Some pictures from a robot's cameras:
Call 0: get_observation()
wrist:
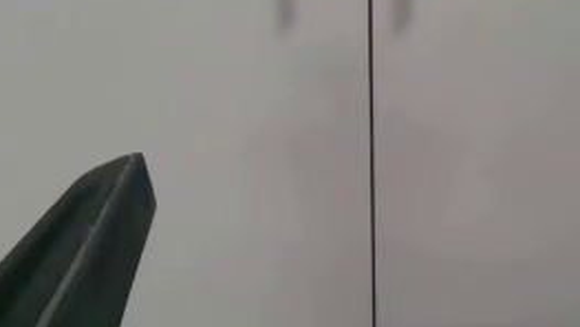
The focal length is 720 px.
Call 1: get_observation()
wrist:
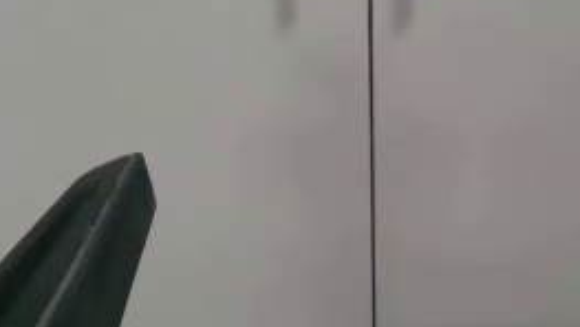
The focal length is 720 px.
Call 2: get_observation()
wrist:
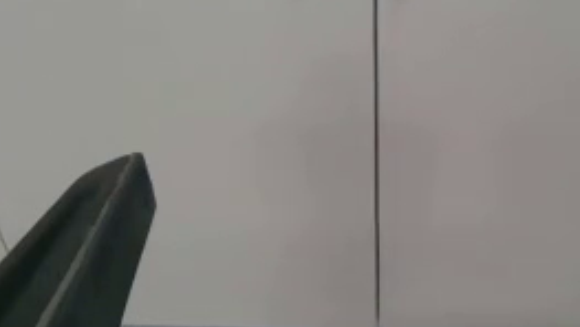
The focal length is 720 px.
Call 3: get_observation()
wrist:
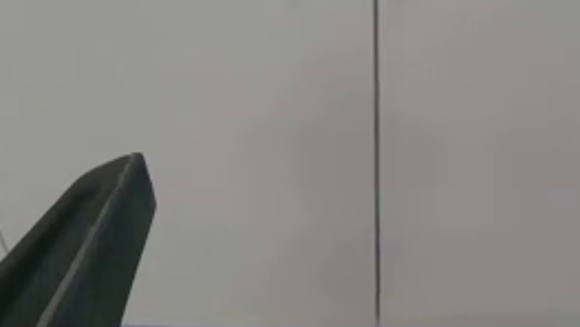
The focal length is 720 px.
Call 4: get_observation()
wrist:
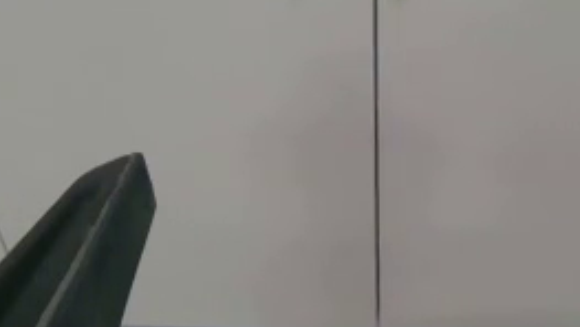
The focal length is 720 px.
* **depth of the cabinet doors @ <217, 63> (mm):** 649
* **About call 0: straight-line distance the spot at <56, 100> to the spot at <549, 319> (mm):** 500
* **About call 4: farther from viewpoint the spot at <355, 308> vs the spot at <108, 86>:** spot at <355, 308>
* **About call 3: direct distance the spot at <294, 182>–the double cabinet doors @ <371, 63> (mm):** 155
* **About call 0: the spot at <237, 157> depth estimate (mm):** 608
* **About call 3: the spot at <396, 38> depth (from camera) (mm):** 614
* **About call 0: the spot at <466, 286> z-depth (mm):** 670
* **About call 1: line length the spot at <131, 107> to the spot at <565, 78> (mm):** 342
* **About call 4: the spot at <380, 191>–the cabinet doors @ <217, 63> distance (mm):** 205
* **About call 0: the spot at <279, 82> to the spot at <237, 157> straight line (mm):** 83
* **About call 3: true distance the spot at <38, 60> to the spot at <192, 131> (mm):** 148
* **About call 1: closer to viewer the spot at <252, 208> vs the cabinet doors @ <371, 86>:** cabinet doors @ <371, 86>
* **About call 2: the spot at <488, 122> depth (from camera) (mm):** 651
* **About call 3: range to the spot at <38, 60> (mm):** 667
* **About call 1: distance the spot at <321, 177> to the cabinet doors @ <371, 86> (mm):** 99
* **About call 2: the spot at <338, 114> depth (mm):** 665
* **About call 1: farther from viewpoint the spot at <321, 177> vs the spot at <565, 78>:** spot at <321, 177>
